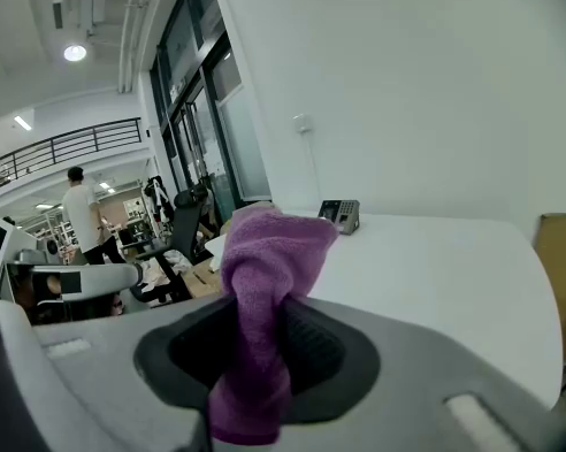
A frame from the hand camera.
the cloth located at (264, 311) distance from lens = 0.09m.
